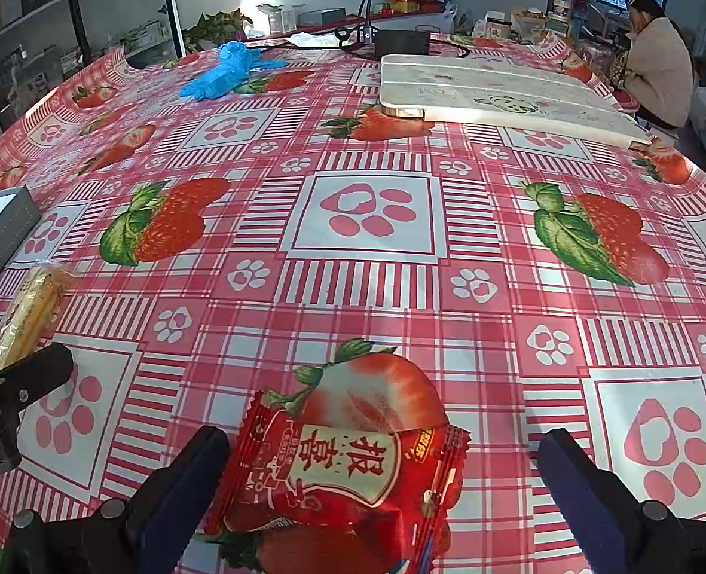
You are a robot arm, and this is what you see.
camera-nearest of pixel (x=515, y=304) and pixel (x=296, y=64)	pixel (x=515, y=304)
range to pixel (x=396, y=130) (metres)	0.24
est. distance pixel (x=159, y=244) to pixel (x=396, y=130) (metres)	0.17
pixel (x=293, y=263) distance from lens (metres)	0.16
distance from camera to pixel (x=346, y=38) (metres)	0.43
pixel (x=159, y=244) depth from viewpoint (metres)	0.18
